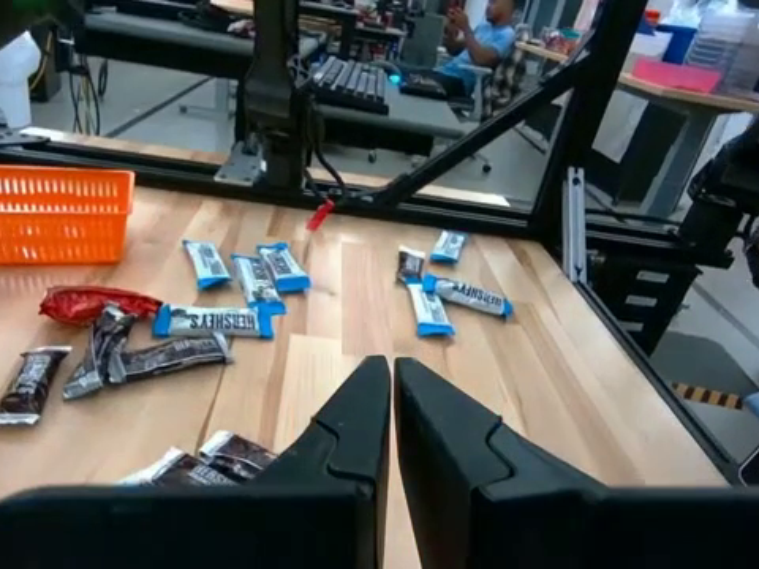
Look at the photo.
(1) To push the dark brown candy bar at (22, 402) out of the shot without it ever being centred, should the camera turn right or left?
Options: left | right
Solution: right
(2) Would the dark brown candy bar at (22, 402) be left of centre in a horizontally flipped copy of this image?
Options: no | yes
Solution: no
